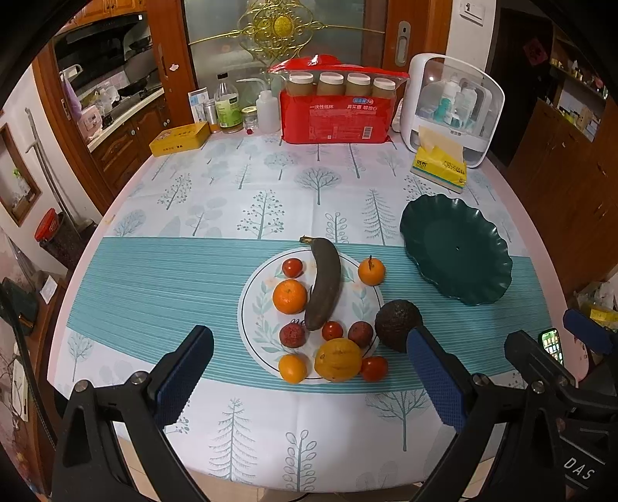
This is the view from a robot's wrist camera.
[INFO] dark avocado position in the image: column 398, row 323
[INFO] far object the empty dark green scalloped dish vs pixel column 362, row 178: pixel column 362, row 178
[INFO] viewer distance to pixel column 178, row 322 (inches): 12
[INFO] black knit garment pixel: black knit garment not found
